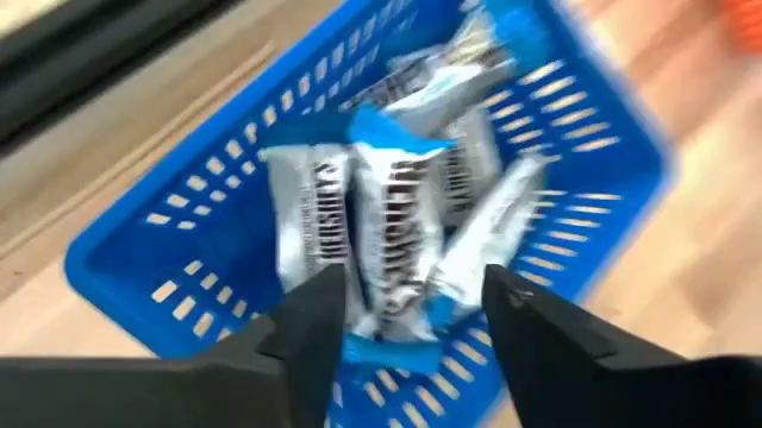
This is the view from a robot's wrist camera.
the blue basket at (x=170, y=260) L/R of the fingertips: left
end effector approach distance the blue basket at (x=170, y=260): 0.7 centimetres
